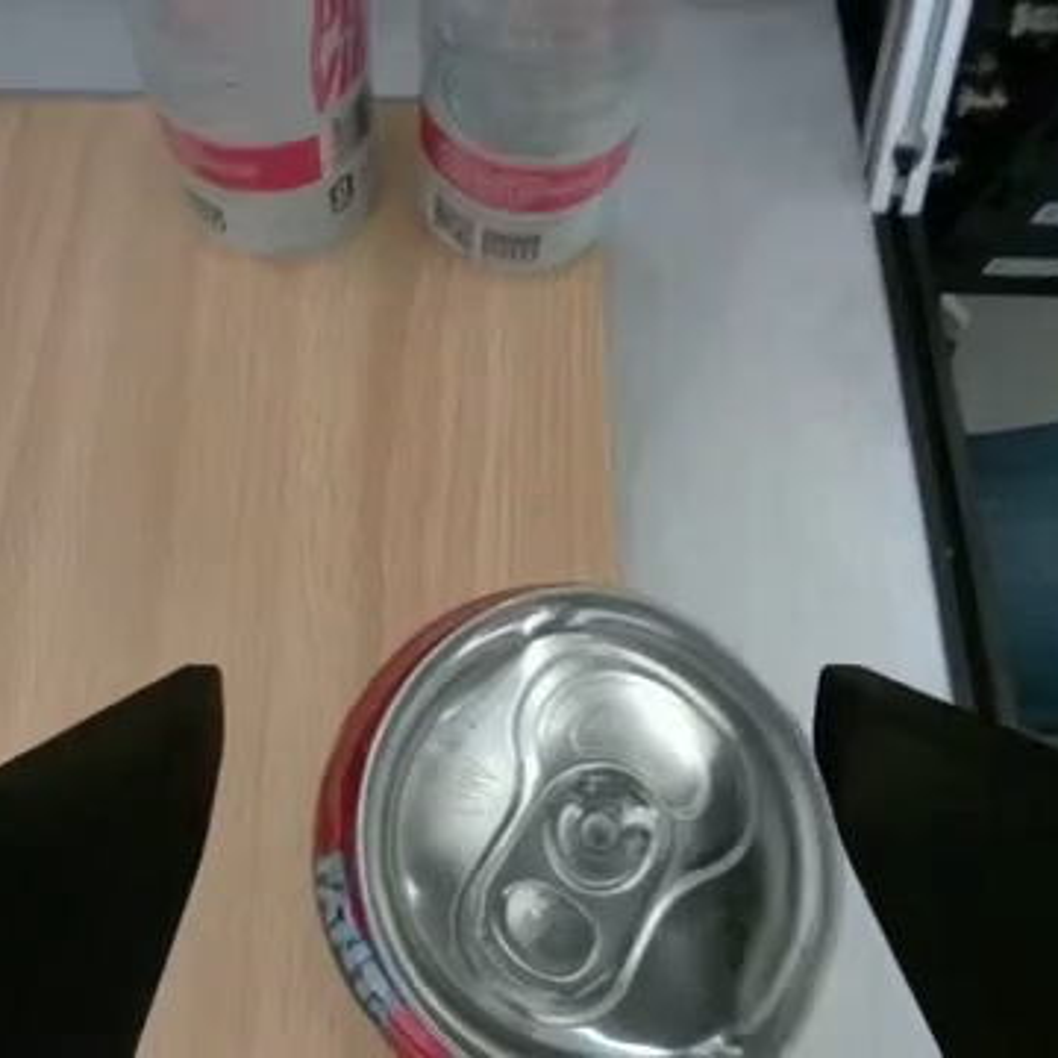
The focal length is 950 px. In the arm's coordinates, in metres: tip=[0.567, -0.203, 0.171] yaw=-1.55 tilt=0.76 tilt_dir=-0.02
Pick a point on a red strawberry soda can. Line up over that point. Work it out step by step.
Red strawberry soda can: pixel (577, 824)
Spot straight below the gripper: (507, 710)
Gap right in the image ~ 0.008 m
Gap up in the image ~ -0.013 m
Image right, in the arm's axes = (cos(yaw), sin(yaw)) = (cos(-1.55), sin(-1.55)) = (0.021, -1.000)
Image up, in the arm's axes = (-sin(yaw), cos(yaw)) = (1.000, 0.021)
Move = gap right * image right + gap up * image up = 0.008 * (0.021, -1.000) + (-0.013) * (1.000, 0.021) = (-0.013, -0.008) m
Goal = tip + move = (0.567, -0.203) + (-0.013, -0.008) = (0.554, -0.211) m
Length of the move = sqrt((-0.013)**2 + (-0.008)**2) = 0.015 m
Lined up before moving (within 0.02 m)? 0.015 < 0.02, so yes
